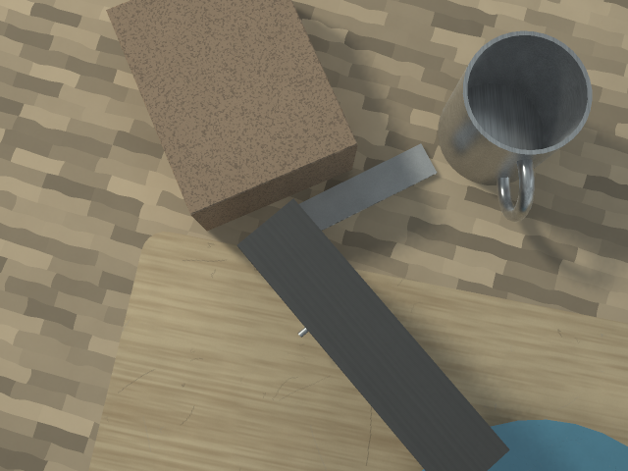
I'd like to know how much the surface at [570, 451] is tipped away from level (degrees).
12°

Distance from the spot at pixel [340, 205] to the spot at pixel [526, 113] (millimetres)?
165 millimetres

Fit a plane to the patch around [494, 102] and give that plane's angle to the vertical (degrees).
90°

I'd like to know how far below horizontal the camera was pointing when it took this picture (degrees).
81°

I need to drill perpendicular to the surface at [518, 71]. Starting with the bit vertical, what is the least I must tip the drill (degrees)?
90°

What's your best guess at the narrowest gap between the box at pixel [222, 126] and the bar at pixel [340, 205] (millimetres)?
6 millimetres

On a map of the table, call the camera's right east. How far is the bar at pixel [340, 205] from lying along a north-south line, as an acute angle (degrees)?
63°

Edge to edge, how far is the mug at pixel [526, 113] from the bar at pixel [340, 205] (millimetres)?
12 millimetres

